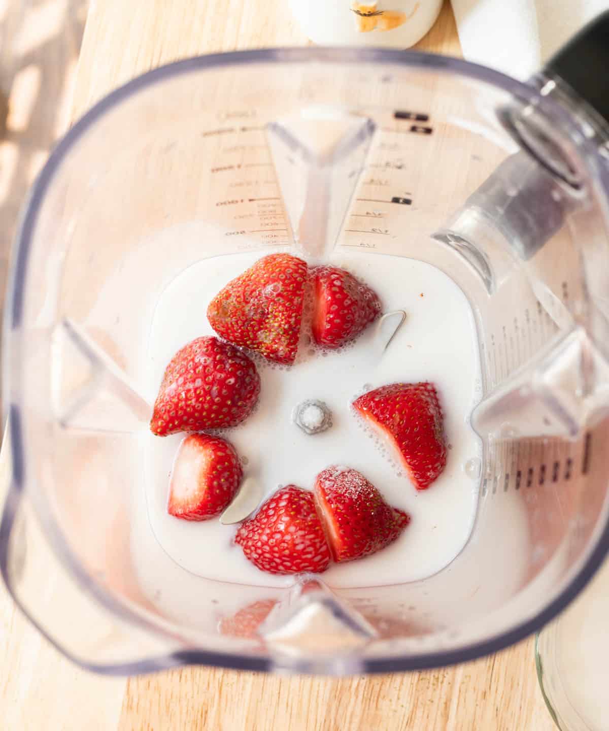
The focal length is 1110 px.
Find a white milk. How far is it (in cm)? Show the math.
Position in the image: (348, 438)
Edges: (146, 479), (476, 374)
Span in the image = sqrt((476 - 146)^2 + (479 - 374)^2) = 346 px
Real span ≈ 10.9 cm
Depth = focal length * real span / span in the image = 1110 * 10.9 / 346 = 35.0 cm
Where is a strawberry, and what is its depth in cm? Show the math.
Position in the image: (264, 307)
Edges: (243, 345), (290, 255)
Span in the image = sqrt((290 - 243)^2 + (345 - 255)^2) = 102 px
Real span ≈ 3.1 cm
Depth = focal length * real span / span in the image = 1110 * 3.1 / 102 = 33.7 cm
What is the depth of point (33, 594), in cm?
28.3
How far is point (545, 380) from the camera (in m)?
0.307
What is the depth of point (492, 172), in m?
0.320
